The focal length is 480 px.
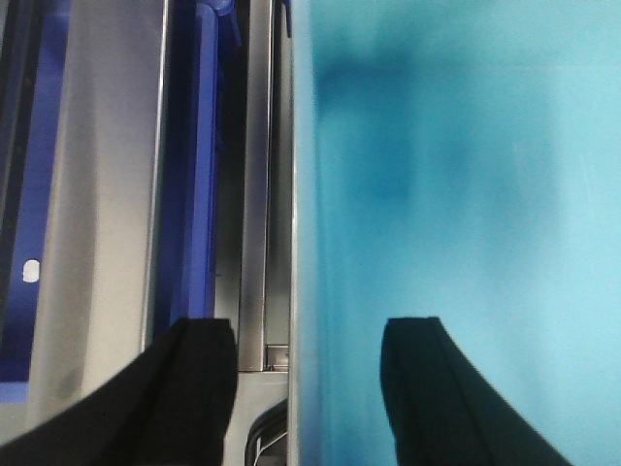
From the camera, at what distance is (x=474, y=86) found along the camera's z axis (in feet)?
0.681

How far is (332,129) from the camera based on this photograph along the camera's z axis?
0.207 metres

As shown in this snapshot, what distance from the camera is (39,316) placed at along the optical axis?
0.563ft

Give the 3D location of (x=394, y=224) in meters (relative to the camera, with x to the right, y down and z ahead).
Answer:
(0.040, 0.005, 0.198)

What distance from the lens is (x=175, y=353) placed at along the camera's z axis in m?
0.094

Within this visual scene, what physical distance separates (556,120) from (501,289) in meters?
0.076

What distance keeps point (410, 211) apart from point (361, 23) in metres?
0.076

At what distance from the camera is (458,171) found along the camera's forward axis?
0.201m

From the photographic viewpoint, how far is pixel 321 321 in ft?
0.634

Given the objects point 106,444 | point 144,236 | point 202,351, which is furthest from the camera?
point 144,236

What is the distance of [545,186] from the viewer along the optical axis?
0.200 m

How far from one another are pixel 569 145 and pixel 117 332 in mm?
194

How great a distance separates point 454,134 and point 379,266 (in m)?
0.064

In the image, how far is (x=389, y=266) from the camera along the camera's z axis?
0.645ft

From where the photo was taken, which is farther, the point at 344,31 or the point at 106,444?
the point at 344,31

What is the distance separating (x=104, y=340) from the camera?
0.174 metres

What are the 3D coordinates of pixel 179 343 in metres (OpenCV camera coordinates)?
(-0.024, 0.026, 0.098)

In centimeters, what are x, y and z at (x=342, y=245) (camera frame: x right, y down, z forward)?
(1.8, 1.4, 19.9)

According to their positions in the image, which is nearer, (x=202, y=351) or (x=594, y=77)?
(x=202, y=351)

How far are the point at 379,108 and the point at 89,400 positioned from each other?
16.4cm

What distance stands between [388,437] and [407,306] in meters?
0.051

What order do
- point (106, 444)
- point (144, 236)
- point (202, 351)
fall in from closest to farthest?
1. point (106, 444)
2. point (202, 351)
3. point (144, 236)
